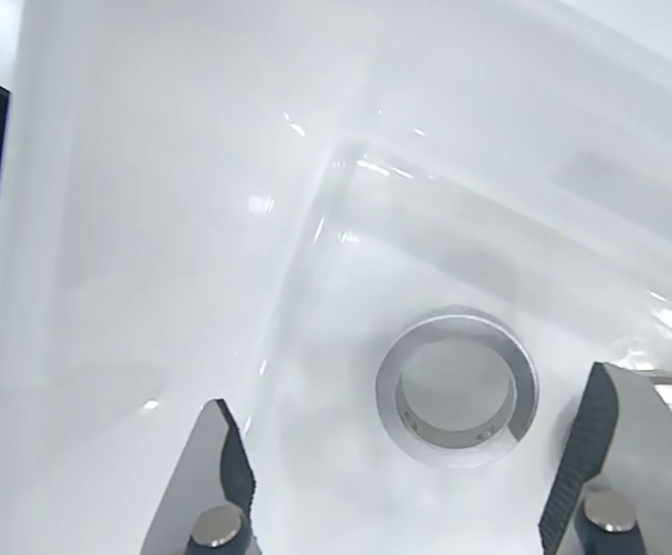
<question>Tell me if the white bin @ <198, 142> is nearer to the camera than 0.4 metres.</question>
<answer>yep</answer>
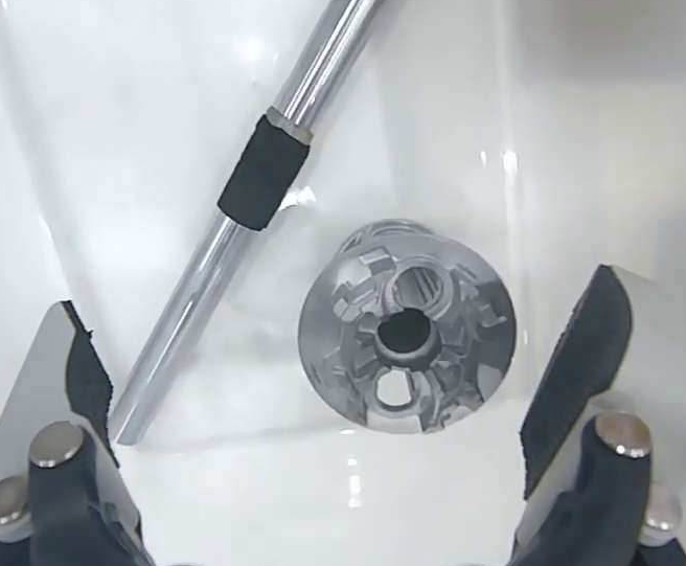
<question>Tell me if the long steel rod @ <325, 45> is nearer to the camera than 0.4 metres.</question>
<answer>yep</answer>
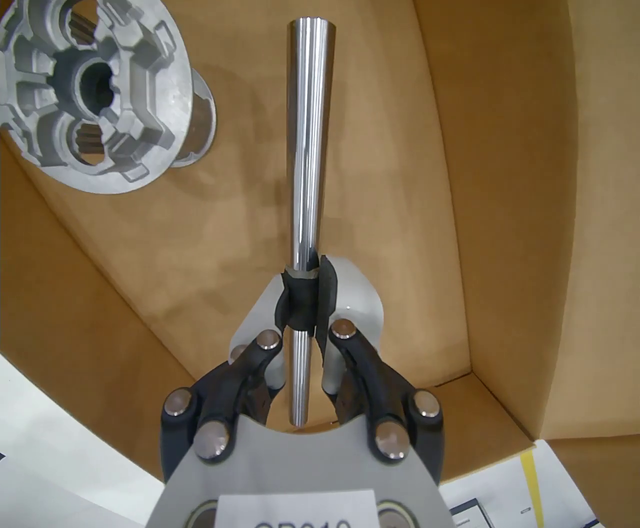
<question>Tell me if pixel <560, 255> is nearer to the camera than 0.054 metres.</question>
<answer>nope</answer>
